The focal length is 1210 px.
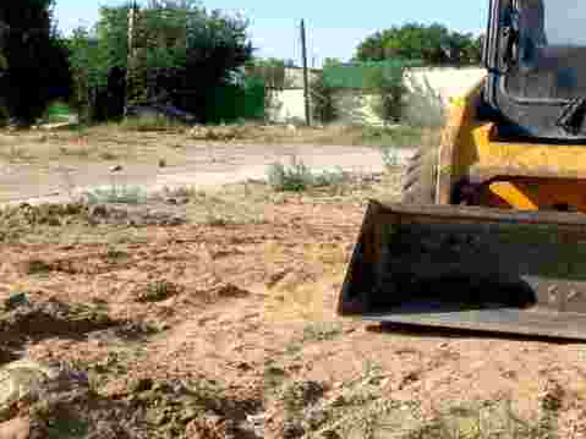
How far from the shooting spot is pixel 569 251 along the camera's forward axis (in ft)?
22.0

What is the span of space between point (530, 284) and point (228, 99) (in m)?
31.5

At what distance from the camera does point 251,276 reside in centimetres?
831

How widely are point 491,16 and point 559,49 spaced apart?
54cm

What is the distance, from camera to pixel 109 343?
6.25m

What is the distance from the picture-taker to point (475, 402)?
5316 mm

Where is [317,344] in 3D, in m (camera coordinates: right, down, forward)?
(0.13, 0.64, 6.23)

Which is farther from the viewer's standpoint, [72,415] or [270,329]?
[270,329]

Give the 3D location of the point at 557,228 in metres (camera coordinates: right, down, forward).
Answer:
(1.49, 0.05, 6.73)

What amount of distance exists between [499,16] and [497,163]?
1390 millimetres

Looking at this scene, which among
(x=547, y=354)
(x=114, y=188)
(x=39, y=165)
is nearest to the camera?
(x=547, y=354)

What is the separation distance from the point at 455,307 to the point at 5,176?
1168 cm

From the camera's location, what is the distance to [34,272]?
841 cm

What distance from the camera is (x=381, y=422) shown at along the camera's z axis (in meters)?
5.15

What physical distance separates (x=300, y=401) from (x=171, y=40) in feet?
105

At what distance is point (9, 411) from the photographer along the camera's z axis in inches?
202

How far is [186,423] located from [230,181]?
11.9m

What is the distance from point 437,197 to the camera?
7691mm

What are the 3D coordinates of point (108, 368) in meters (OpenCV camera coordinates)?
(-0.85, 0.69, 5.66)

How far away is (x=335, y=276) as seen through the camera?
8178mm

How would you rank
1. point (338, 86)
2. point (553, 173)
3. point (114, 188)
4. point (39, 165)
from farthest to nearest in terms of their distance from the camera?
point (338, 86), point (39, 165), point (114, 188), point (553, 173)

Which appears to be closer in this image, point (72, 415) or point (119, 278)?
point (72, 415)

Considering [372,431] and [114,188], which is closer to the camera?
[372,431]
